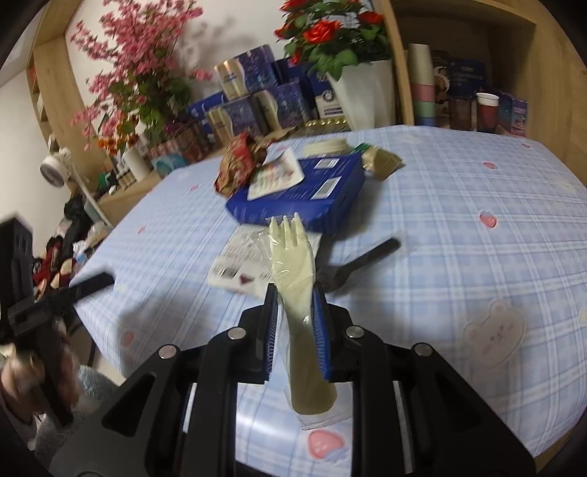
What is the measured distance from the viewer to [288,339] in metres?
0.109

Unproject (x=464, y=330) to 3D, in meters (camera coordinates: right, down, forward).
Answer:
(0.132, 0.074, 0.127)

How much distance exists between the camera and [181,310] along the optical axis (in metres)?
0.224

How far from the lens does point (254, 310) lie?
0.098m

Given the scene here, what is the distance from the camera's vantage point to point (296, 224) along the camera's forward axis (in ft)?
0.473

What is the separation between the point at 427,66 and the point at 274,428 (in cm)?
65.1

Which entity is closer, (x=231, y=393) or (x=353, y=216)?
(x=231, y=393)

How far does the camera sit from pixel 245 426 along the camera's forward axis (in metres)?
0.121

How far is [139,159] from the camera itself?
99.6 cm

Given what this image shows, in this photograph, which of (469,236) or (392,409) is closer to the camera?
(392,409)

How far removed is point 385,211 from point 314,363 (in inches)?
8.00

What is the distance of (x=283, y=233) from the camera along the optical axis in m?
0.141

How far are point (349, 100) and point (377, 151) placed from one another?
0.811 ft

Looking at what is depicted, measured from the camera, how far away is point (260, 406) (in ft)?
0.435

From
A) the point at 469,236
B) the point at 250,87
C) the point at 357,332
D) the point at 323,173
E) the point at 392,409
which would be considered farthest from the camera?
the point at 250,87

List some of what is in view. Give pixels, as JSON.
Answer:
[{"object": "clear wrapper", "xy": [293, 264]}]

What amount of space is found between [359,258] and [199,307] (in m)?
0.174

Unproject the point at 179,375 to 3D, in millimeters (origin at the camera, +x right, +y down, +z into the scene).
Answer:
(-40, 49, 60)
